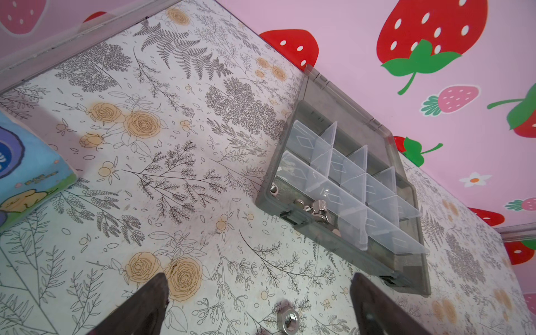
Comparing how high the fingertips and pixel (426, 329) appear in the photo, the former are higher.
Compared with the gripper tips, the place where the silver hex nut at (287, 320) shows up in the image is lower.
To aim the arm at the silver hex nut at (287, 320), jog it 34 mm to the right and 159 mm down.
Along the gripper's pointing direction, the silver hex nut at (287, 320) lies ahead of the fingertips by 67 mm.
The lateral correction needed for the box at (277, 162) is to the right.
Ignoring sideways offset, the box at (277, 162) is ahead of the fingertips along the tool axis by 173 mm.
